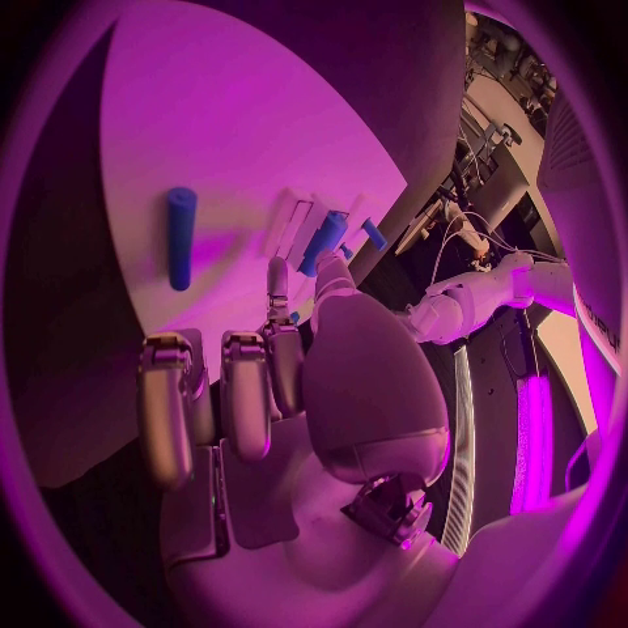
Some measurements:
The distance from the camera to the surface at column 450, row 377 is 2237 mm.
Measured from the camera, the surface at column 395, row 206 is 321 mm away.
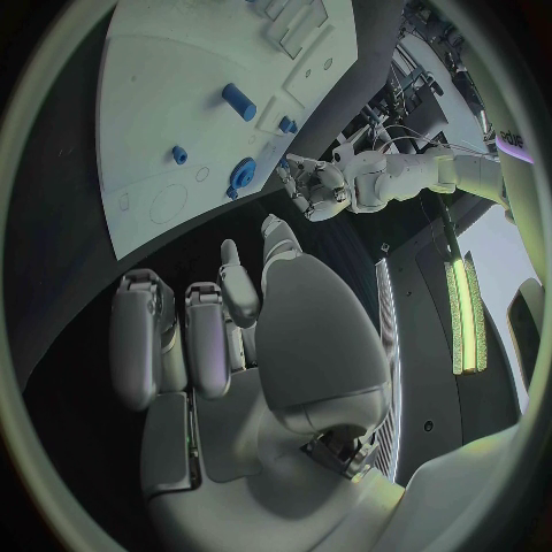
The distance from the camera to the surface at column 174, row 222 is 232 mm.
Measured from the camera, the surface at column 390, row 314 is 2339 mm away.
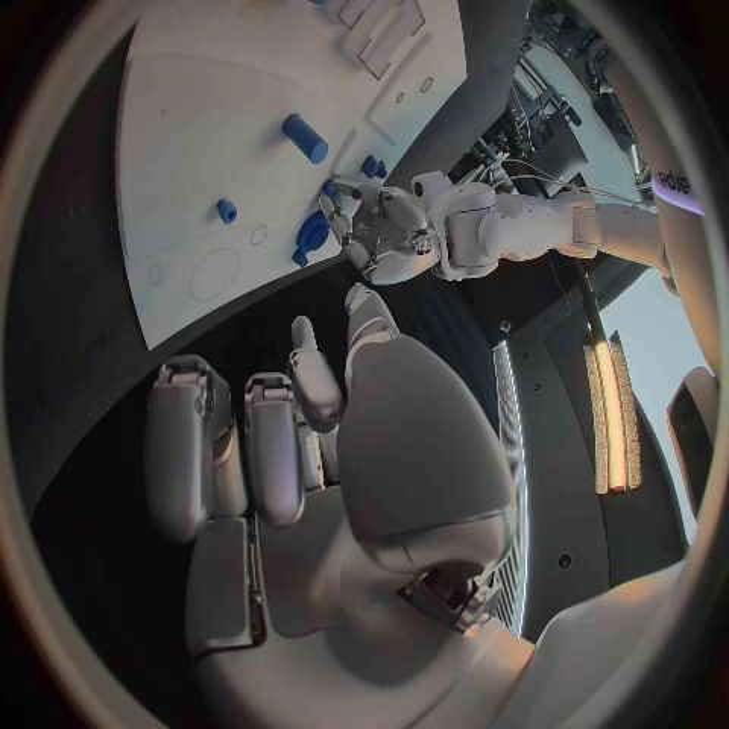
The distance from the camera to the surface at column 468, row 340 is 2282 mm.
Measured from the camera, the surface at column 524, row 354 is 2759 mm away.
